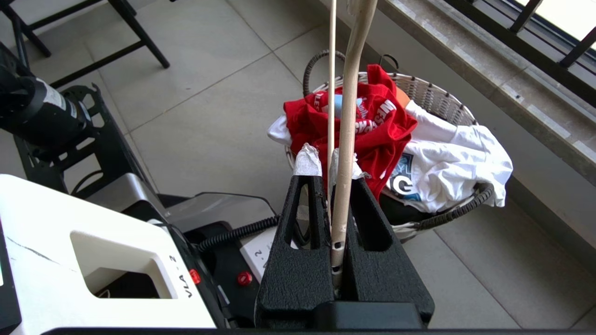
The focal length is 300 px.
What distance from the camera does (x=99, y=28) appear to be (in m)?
1.27

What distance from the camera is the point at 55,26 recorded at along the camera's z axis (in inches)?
50.68

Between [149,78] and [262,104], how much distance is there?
46.5cm

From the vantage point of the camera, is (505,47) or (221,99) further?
(221,99)

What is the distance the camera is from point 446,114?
62.4 centimetres

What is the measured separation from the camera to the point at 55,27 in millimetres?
1287

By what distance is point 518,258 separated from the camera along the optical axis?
2.534 ft

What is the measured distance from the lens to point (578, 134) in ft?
2.00

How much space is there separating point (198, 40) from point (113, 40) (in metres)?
0.36

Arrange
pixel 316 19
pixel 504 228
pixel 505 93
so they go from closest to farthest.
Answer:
pixel 505 93, pixel 504 228, pixel 316 19

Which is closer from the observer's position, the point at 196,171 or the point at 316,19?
the point at 196,171

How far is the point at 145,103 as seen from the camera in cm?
109.0

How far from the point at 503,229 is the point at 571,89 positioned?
379 mm

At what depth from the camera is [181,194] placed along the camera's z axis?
3.053 feet

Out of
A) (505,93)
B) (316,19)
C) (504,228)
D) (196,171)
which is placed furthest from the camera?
(316,19)

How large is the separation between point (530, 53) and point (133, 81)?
1234mm

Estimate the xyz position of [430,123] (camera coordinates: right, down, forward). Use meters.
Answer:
(0.246, -0.084, 0.569)

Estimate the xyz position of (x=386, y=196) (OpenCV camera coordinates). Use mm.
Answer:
(155, 50, 541)

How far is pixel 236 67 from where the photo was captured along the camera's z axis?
112.5 cm

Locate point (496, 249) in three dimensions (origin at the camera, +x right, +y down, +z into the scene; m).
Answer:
(0.517, 0.215, 0.788)

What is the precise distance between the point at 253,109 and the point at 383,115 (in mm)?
630

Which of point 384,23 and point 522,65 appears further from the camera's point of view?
point 384,23

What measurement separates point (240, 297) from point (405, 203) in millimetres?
349
